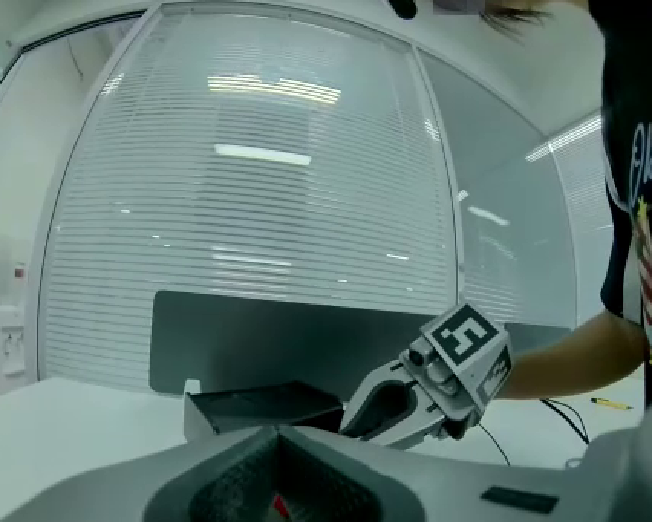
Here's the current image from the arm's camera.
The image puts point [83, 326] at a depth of 352 mm.
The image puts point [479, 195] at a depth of 874 mm.
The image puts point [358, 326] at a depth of 551 mm.
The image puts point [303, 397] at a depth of 375 mm.
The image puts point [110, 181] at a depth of 455 mm.
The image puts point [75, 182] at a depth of 414 mm.
